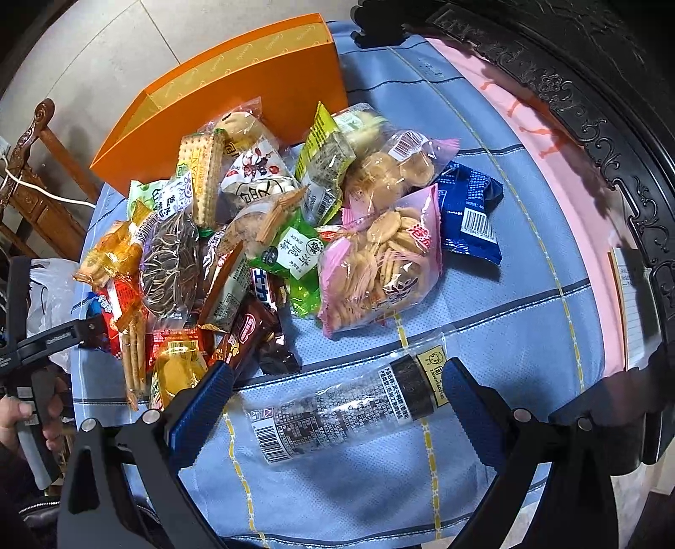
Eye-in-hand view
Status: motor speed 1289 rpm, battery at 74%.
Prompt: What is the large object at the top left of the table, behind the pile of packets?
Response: An open orange box

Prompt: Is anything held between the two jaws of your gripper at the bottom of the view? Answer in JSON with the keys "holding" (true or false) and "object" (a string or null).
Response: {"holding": false, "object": null}

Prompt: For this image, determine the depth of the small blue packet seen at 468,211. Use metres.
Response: 0.156 meters

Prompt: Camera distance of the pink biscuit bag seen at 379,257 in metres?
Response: 0.146 meters

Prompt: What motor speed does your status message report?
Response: 1289 rpm

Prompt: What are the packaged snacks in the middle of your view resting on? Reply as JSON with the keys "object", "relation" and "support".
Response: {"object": "packaged snacks", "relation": "on", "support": "blue tablecloth"}

